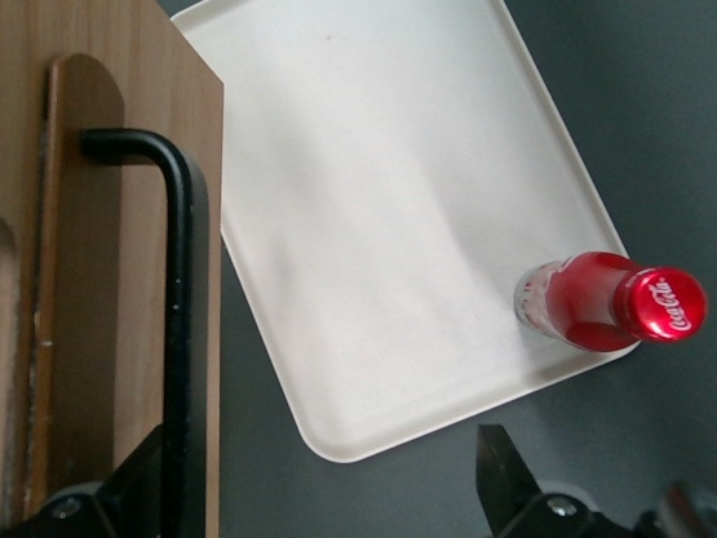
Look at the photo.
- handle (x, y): <176, 339>
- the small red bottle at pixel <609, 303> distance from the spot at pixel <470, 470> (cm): 21
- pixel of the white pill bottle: White pill bottle not found
